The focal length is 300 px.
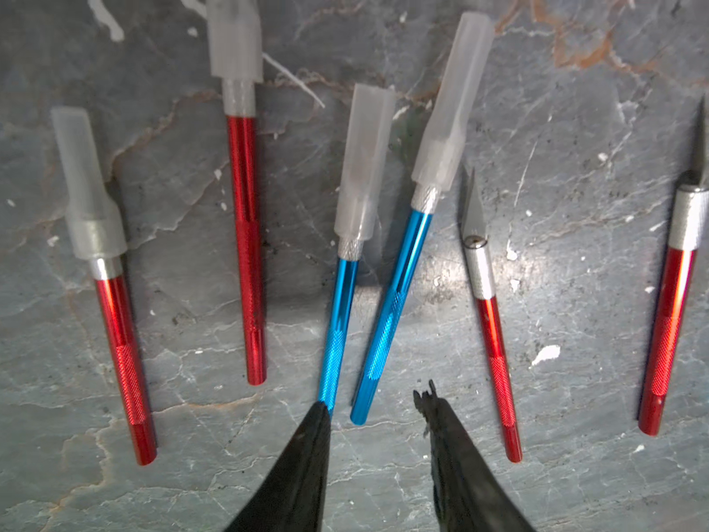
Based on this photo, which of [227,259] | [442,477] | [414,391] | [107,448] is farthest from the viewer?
[107,448]

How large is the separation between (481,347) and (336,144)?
93mm

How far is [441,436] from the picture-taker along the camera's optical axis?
81 mm

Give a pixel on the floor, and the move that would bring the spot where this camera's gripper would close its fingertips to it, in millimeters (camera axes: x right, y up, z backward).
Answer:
(599,460), offset (121, -49, -54)

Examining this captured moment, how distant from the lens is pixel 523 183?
0.304 feet

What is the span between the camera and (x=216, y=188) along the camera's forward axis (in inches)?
3.89

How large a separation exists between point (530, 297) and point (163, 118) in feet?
0.445

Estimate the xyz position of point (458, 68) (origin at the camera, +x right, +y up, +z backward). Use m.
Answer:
(0.028, 0.050, -0.076)

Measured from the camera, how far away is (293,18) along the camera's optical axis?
0.079 meters

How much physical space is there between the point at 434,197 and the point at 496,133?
0.090 ft

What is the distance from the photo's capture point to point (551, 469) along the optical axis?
0.154 meters

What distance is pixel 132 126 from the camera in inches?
3.64

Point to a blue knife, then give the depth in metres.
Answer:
(336, 330), 0.111 metres

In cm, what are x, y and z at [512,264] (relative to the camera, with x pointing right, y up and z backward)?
(5.8, 0.1, -10.5)

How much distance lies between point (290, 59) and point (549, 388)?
15.7 centimetres

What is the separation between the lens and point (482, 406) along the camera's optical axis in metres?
0.136

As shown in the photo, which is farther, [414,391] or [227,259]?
[414,391]

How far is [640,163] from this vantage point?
0.288 feet

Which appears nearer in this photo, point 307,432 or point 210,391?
point 307,432
